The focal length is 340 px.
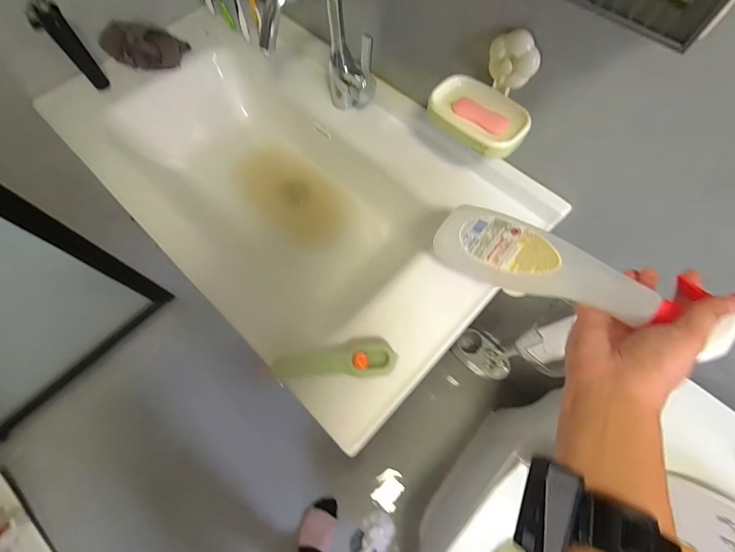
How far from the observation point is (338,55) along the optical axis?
1.934 ft

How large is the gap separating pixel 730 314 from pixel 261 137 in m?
0.818

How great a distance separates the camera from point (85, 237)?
1150 millimetres

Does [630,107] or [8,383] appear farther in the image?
[8,383]

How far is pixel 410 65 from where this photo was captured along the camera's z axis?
582 millimetres

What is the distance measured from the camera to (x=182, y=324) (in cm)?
144.1

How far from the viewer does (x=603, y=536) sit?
0.245 metres

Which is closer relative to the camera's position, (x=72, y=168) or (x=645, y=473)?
(x=645, y=473)

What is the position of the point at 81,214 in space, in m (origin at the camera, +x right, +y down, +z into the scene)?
(-0.918, -0.197, 1.075)

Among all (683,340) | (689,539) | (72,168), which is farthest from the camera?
(72,168)

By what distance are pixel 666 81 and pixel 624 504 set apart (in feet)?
1.439

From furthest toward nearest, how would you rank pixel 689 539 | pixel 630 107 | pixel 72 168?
pixel 72 168
pixel 689 539
pixel 630 107

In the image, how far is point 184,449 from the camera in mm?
1385

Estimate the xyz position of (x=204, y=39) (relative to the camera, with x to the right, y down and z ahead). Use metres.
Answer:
(-0.368, -0.532, 0.762)

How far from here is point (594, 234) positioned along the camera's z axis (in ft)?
1.776

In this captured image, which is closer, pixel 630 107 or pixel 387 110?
pixel 630 107

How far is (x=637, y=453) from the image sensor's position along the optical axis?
26.8 cm

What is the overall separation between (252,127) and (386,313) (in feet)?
1.847

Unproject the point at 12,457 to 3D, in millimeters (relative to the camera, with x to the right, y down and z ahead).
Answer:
(-1250, 638, 1168)

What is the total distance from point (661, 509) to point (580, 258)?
0.794ft

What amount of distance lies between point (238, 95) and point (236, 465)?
1371 millimetres

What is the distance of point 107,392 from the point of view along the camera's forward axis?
4.440 feet

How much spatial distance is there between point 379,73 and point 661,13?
1.553ft
